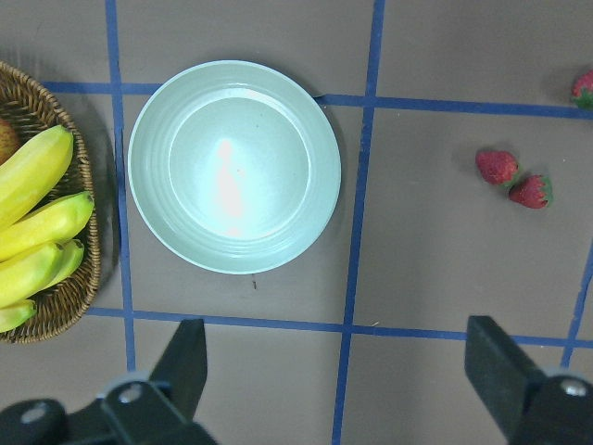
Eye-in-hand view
| gripper advance needed to reach the plate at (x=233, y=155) | 26.8 centimetres |
| jaw alignment to the plate | 8.4 centimetres to the left, 4.7 centimetres up |
